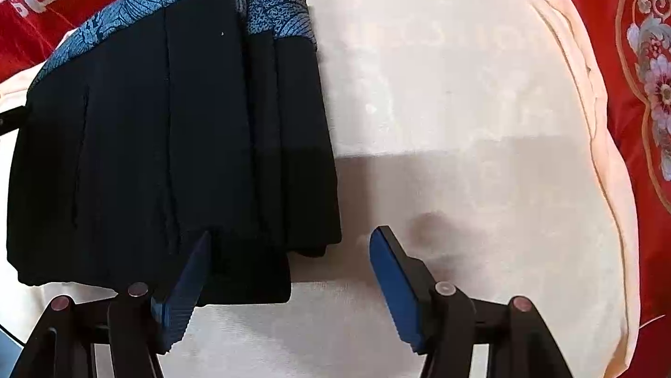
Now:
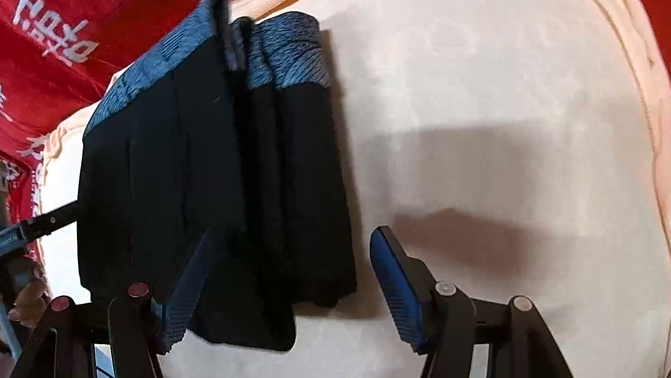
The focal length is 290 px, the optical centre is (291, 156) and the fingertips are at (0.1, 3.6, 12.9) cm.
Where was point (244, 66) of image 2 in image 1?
[245, 12]
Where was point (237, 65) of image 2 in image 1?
[242, 8]
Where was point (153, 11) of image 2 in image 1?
out of view
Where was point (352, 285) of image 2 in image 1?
[338, 240]
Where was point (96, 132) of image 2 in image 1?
[48, 80]
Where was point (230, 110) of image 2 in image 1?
[239, 45]
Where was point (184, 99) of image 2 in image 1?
[173, 39]
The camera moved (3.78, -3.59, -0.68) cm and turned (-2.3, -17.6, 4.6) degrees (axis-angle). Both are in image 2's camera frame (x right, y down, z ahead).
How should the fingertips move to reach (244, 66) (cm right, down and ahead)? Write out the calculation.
Match in image 1: (245, 12)
Lens distortion: significant, but it mostly cancels in the depth
Corrected for the turn = (245, 12) rotated by (2.3, 17.6, -4.6) degrees = (323, -1)
Disparity in x = 323 - 244 = 79 px
Pixels from centre = 323 - 291 = 32 px
Depth = (focal length × move right - pixels from centre × move ahead) / disparity = (290 × 3.78 - 32 × (-0.68)) / 79 = (1096.2 - (-21.76)) / 79 = 1117.96 / 79 = 14.2 cm
Right of the camera ≈ -2.4 cm
Down from the camera ≈ -4.6 cm
Offset = (right, down, depth) - fingertips = (-2.4, -4.6, 14.2) - (0.1, 3.6, 12.9) = (-2.5, -8.2, 1.3) cm
Between the fingers? no
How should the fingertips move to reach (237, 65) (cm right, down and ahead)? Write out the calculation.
Match in image 1: (242, 8)
Lens distortion: significant, but it mostly cancels in the depth
Corrected for the turn = (242, 8) rotated by (2.3, 17.6, -4.6) degrees = (319, -4)
Disparity in x = 319 - 237 = 82 px
Pixels from centre = 319 - 291 = 28 px
Depth = (focal length × move right - pixels from centre × move ahead) / disparity = (290 × 3.78 - 28 × (-0.68)) / 82 = (1096.2 - (-19.04)) / 82 = 1115.24 / 82 = 13.6 cm
Right of the camera ≈ -2.7 cm
Down from the camera ≈ -4.5 cm
Offset = (right, down, depth) - fingertips = (-2.7, -4.5, 13.6) - (0.1, 3.6, 12.9) = (-2.8, -8.1, 0.7) cm
Between the fingers? no
